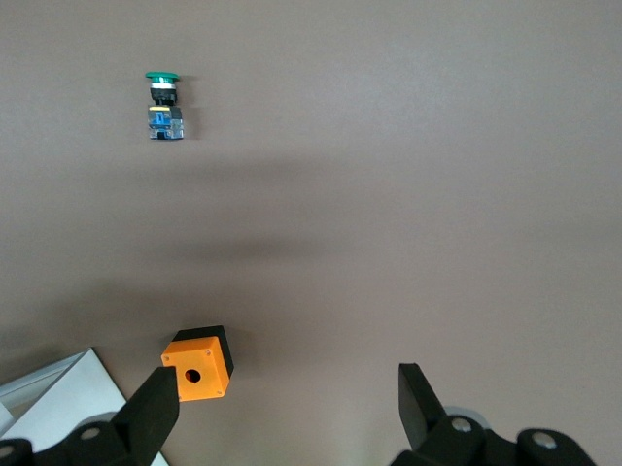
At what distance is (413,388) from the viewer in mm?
127

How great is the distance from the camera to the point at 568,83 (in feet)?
1.48

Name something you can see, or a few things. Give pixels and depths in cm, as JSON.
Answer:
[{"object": "green-capped switch", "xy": [163, 106], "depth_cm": 44.7}]

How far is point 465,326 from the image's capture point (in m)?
0.55

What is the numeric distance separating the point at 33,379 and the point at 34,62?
0.46 metres

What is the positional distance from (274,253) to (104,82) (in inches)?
12.19

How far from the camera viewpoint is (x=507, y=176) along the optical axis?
486 millimetres

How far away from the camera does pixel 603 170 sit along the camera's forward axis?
0.48 m

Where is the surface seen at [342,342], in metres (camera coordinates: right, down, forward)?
(0.044, 0.161, 0.561)

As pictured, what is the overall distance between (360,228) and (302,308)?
0.14m

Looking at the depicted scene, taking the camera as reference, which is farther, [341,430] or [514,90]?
[341,430]

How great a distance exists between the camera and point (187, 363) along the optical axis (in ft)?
1.67

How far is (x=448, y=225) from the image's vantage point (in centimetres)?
50.7

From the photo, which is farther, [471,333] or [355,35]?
[471,333]

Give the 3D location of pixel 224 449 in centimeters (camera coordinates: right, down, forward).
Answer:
(-15.0, 36.0, 62.6)

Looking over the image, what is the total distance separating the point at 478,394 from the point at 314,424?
0.26 m

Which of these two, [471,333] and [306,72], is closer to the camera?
[306,72]

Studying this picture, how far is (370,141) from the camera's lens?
480 mm
